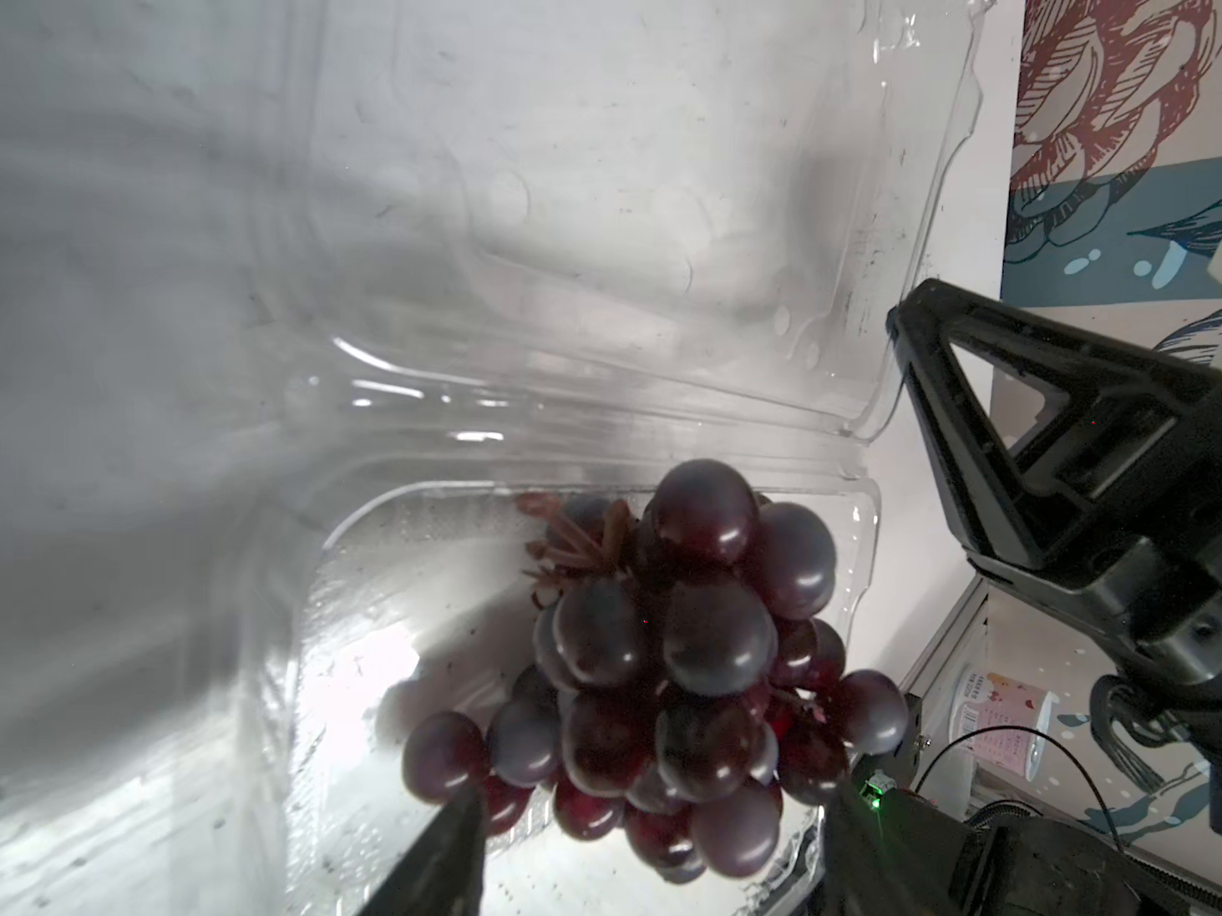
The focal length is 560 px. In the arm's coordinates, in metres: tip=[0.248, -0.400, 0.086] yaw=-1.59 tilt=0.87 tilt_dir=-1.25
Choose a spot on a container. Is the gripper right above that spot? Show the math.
Container: pixel (295, 276)
Going straight down, the gripper lands at: (446, 666)
Error right in the picture ≈ -0.024 m
Error up in the picture ≈ 0.085 m
Picture right, in the arm's axes = (cos(yaw), sin(yaw)) = (cos(-1.59), sin(-1.59)) = (-0.019, -1.000)
Picture up, in the arm's axes = (-sin(yaw), cos(yaw)) = (1.000, -0.019)
Move = error right · picture right + error up · picture up = -0.024 · (-0.019, -1.000) + 0.085 · (1.000, -0.019) = (0.085, 0.022) m
Goal = tip + move = (0.248, -0.400) + (0.085, 0.022) = (0.333, -0.378) m
Distance to move = √(0.085² + 0.022²) = 0.088 m
Lined up (within 0.02 m)? 0.088 ≥ 0.02, so no
